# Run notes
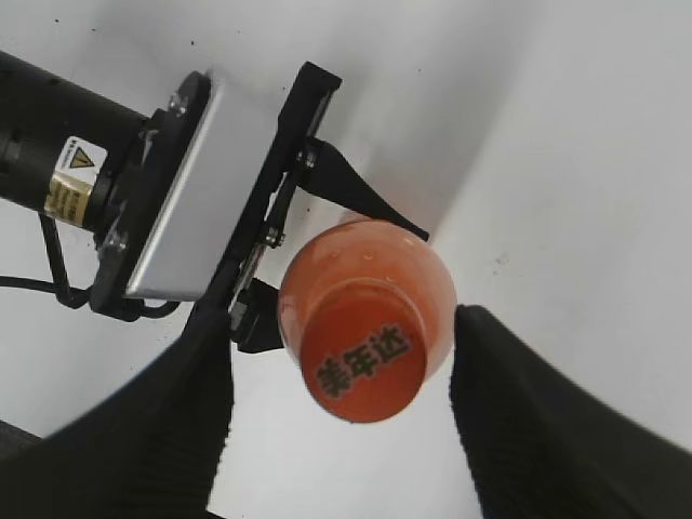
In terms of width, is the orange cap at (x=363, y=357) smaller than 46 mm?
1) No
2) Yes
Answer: 2) Yes
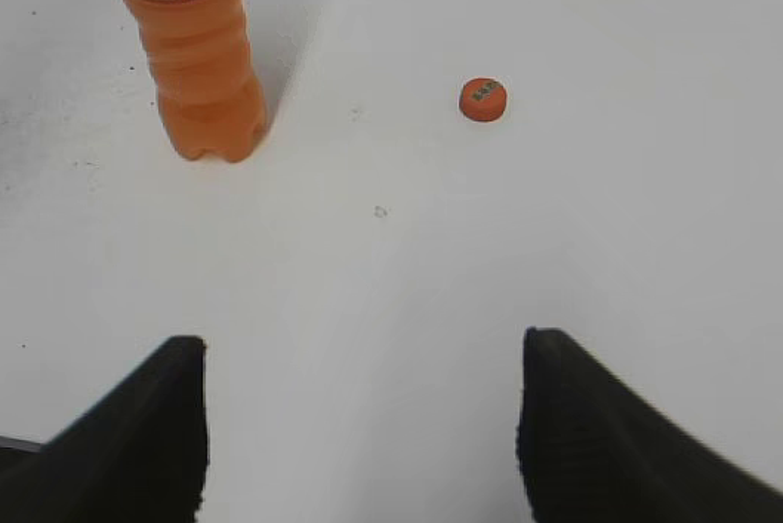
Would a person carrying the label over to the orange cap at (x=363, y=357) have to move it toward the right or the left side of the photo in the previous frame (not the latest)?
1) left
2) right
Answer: 2) right
